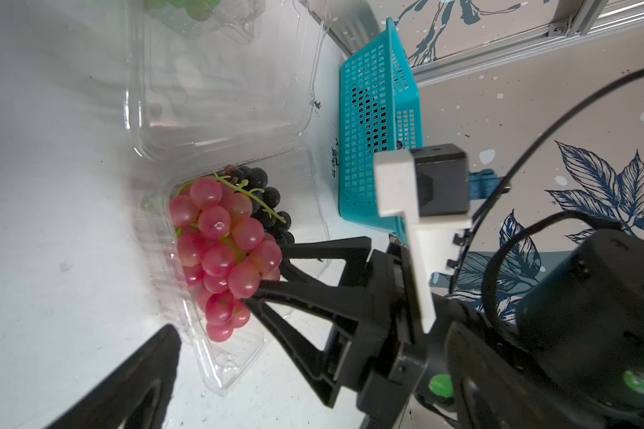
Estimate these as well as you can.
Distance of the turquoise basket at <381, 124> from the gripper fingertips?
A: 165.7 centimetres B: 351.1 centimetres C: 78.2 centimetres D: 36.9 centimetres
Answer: D
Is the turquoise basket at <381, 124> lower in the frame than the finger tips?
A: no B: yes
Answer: A
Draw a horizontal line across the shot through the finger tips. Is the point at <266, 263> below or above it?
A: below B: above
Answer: B
